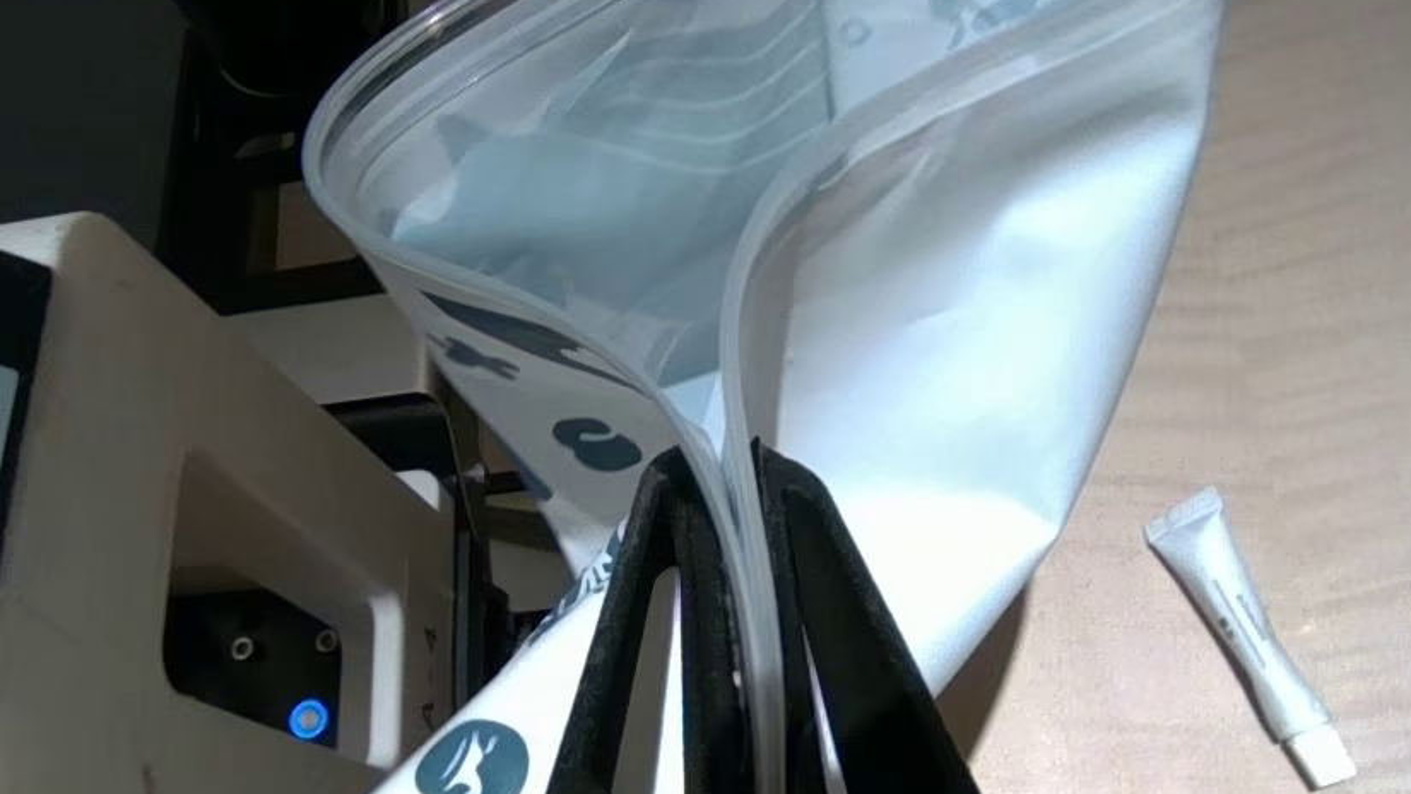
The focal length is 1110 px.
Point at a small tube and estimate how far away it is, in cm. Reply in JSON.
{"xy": [1187, 534], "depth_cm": 27.1}
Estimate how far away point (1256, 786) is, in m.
0.26
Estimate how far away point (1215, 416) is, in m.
0.29
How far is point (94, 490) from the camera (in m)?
0.23
